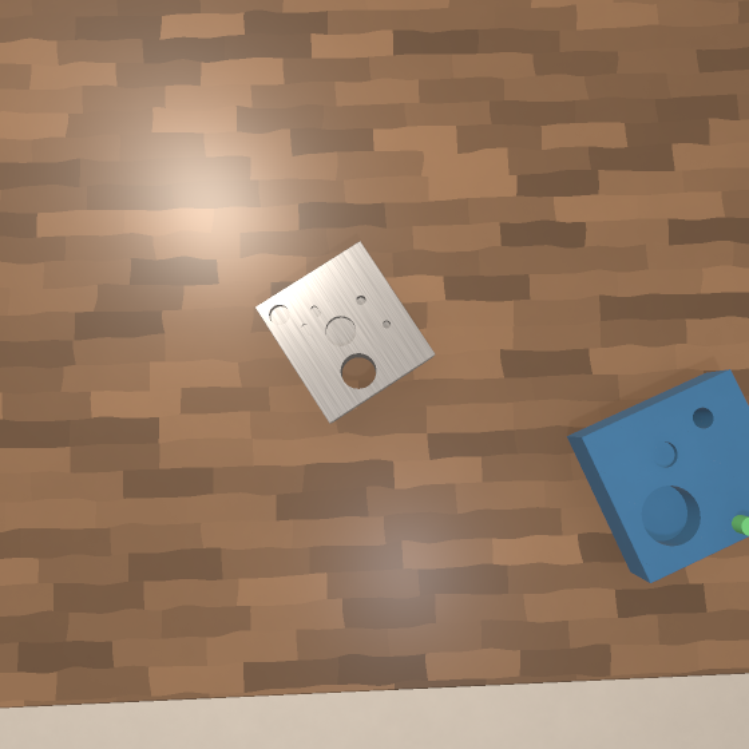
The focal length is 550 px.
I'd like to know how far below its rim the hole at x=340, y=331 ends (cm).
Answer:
~0.9 centimetres
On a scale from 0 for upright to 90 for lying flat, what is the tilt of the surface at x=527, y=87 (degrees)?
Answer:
~90 degrees
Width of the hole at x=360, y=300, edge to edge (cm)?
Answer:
~0.9 centimetres
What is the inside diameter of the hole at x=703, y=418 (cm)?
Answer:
~1.9 centimetres
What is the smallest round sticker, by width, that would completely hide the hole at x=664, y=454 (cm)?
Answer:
~2.4 centimetres
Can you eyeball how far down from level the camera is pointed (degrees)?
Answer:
~85 degrees
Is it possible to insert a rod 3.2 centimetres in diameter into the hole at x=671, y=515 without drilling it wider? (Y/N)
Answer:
Y
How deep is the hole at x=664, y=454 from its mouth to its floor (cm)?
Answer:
~0.5 centimetres
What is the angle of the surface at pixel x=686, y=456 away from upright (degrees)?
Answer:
~90 degrees
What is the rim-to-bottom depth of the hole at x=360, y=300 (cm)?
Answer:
~1.0 centimetres
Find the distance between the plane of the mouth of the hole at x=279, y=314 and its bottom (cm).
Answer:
~0.9 centimetres
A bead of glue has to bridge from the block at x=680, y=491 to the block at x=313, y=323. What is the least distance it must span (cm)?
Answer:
~15.2 centimetres
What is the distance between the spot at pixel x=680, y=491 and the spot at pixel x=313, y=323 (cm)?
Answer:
~37.4 centimetres
